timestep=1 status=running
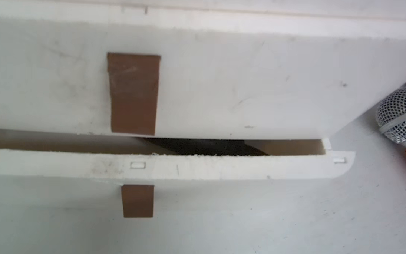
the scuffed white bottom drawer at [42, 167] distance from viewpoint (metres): 0.12
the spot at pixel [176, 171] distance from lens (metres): 0.14
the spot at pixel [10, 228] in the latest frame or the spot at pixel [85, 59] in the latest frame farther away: spot at pixel [10, 228] in the latest frame
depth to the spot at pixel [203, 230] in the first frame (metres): 0.20
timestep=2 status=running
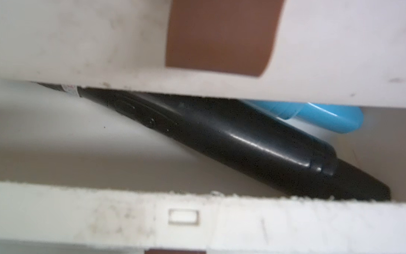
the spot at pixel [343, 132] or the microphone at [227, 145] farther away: spot at pixel [343, 132]
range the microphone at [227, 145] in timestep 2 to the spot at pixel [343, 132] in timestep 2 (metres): 0.08
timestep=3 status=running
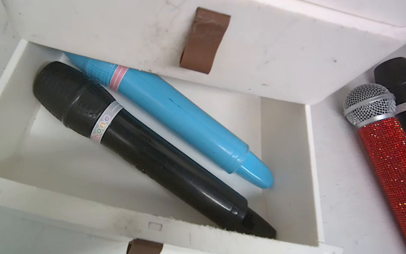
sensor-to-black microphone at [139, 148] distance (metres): 0.20
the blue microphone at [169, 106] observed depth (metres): 0.22
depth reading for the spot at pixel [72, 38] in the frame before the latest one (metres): 0.06
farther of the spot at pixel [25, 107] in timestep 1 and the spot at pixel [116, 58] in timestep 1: spot at pixel [25, 107] in timestep 1
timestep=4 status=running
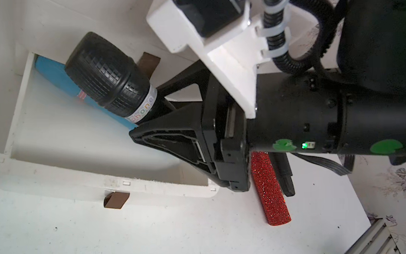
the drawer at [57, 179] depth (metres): 0.22
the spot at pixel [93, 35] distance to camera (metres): 0.17
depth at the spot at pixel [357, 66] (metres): 0.14
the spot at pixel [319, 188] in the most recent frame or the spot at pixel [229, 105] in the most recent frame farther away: spot at pixel [319, 188] in the most recent frame
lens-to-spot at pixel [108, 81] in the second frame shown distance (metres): 0.07
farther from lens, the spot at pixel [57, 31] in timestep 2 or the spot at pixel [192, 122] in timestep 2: spot at pixel [192, 122] in timestep 2
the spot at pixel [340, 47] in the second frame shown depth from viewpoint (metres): 0.07
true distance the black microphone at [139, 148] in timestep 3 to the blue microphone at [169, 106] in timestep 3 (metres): 0.05
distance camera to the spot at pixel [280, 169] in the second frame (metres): 0.14
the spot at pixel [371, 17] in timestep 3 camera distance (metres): 0.16
